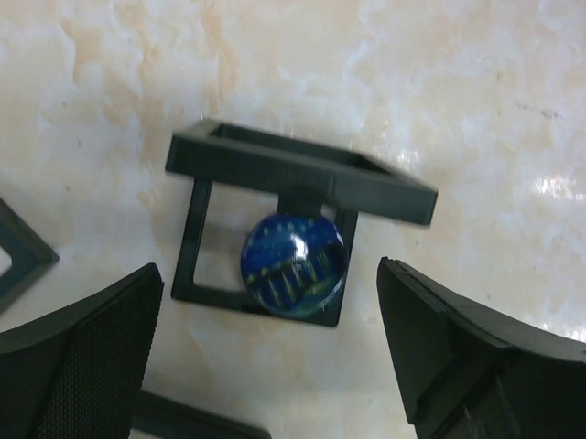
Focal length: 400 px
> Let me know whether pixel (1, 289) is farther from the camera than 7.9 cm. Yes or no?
yes
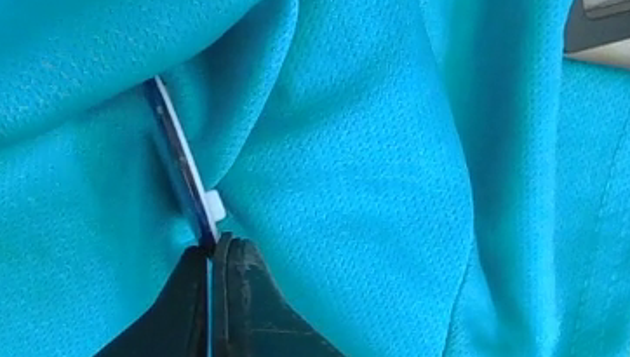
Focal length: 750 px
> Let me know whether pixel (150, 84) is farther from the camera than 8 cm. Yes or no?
yes
